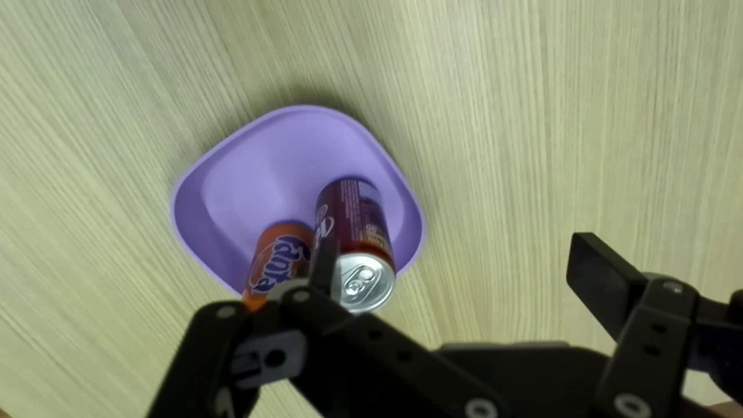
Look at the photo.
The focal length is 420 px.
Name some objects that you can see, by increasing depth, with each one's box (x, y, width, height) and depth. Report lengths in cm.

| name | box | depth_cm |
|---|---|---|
| dark red soda can | [314, 178, 82, 135] | 30.6 |
| orange fanta can | [243, 221, 71, 90] | 33.3 |
| purple plastic bowl | [171, 106, 253, 188] | 34.9 |

